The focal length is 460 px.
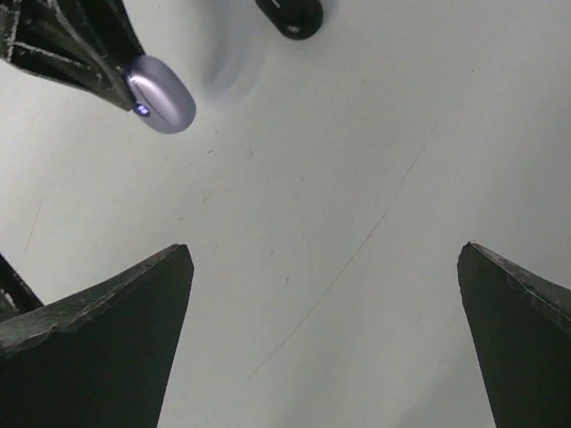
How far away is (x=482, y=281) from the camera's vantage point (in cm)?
12.2

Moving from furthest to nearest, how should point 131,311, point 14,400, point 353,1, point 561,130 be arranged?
point 353,1 → point 561,130 → point 131,311 → point 14,400

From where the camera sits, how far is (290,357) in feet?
1.22

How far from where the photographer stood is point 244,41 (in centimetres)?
38.7

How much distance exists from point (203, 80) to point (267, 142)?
0.08 metres

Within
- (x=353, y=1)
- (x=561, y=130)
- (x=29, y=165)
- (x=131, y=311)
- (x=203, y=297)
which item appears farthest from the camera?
(x=29, y=165)

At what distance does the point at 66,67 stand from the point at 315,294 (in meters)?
0.24

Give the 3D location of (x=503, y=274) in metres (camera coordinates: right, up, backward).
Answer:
(0.054, -0.015, -0.109)

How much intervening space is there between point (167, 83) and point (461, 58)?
0.22 meters

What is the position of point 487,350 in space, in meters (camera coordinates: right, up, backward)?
(0.054, -0.037, -0.120)

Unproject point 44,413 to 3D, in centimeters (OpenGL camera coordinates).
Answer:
(-3.8, -3.1, -7.6)

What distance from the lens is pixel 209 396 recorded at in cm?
39.7

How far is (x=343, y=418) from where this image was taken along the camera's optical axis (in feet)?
1.18

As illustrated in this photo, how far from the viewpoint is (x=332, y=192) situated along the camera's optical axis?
1.186ft

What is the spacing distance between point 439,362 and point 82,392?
300 millimetres

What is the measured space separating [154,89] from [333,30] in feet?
0.48

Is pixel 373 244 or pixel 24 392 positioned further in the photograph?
pixel 373 244

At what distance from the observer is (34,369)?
0.07 meters

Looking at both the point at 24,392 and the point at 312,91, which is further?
the point at 312,91

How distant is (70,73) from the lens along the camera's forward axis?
0.32 m

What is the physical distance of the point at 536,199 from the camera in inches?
12.24

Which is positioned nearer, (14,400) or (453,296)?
(14,400)

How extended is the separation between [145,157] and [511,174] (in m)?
0.30
